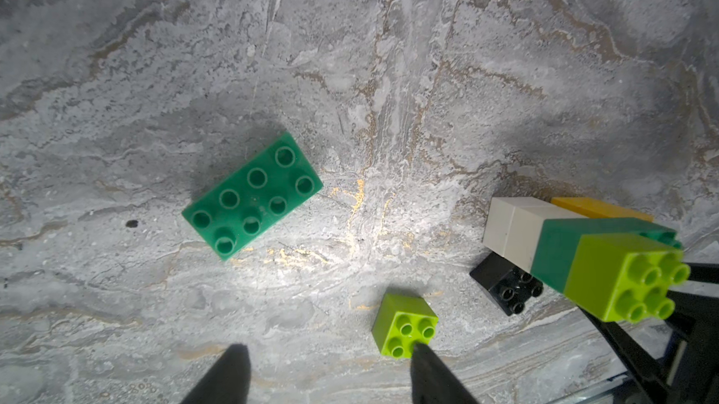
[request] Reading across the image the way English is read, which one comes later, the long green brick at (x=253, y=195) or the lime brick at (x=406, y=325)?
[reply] The lime brick
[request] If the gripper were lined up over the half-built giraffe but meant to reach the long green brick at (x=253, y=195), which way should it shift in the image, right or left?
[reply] Left
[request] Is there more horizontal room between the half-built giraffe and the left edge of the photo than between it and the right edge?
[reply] Yes
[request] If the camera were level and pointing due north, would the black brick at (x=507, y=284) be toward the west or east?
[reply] East
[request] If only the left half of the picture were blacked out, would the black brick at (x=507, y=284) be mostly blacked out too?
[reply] No
